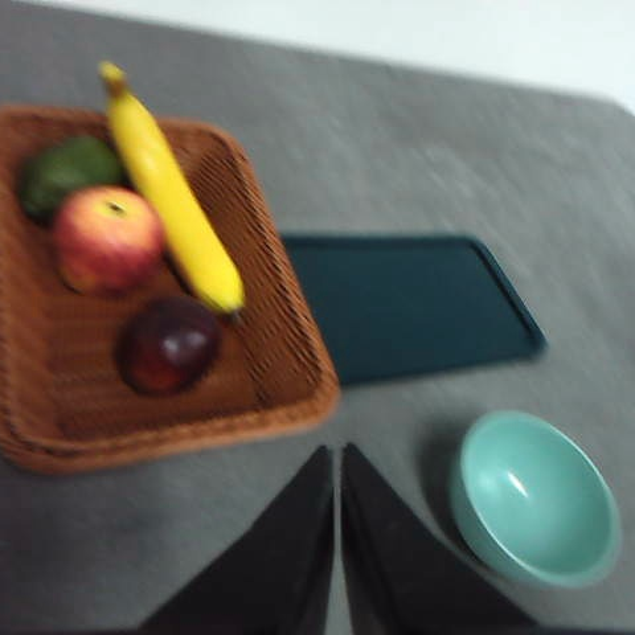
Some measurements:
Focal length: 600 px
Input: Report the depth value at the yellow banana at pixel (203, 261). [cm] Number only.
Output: 43.1
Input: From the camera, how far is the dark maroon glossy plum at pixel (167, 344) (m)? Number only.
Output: 0.358
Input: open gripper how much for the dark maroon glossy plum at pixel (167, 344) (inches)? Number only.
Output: 2.6
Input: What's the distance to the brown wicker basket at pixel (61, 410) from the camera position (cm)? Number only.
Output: 36.7
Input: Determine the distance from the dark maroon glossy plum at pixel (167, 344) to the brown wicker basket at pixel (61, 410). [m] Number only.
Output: 0.078
